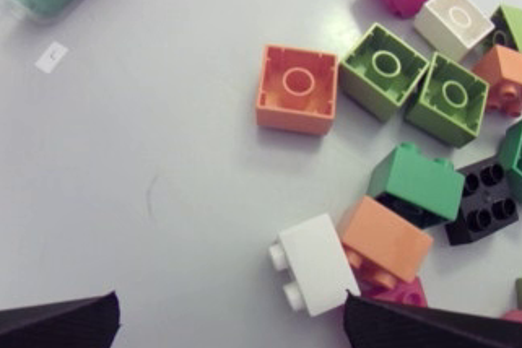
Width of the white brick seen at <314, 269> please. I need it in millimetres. 20 millimetres.
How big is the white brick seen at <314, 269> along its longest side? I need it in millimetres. 32 millimetres.
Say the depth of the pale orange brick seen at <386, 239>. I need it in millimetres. 121 millimetres.
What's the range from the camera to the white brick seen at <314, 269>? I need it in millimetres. 122 millimetres.
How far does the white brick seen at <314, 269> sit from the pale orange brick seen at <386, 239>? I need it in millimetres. 28 millimetres.
